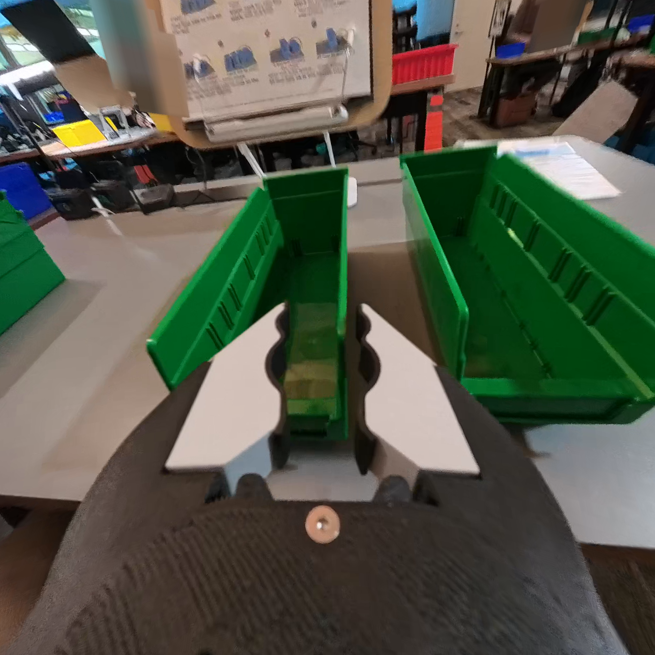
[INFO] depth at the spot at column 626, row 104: 1.769 m
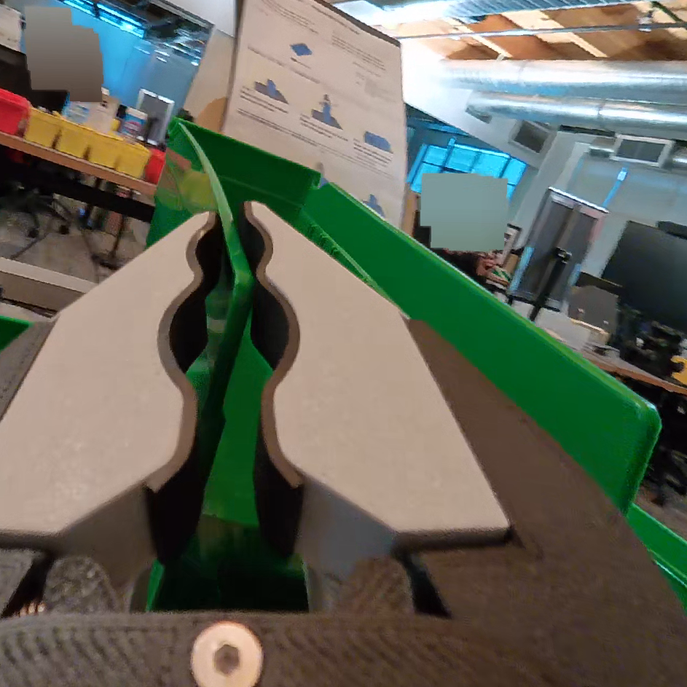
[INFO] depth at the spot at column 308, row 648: 0.056 m
